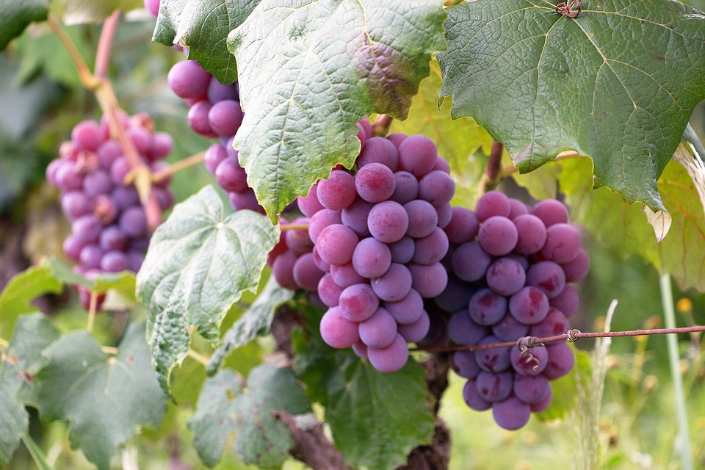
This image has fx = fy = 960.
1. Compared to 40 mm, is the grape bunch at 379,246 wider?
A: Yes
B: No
A
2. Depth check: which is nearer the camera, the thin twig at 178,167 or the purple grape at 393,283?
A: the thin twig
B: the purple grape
B
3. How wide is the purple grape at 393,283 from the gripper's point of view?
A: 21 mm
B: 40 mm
A
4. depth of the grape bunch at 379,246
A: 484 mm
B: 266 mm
A
